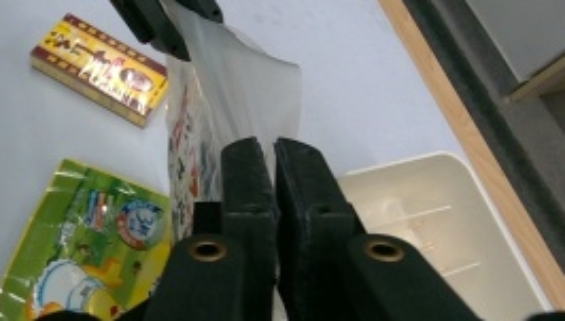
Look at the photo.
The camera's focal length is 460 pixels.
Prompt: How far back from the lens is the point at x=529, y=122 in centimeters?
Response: Approximately 157.3 cm.

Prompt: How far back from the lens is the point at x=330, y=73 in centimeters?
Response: Approximately 53.0 cm.

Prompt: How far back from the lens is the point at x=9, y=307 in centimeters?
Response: Approximately 30.4 cm.

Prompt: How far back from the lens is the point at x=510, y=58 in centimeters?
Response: Approximately 154.0 cm.

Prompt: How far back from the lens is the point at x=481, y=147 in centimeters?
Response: Approximately 58.2 cm.

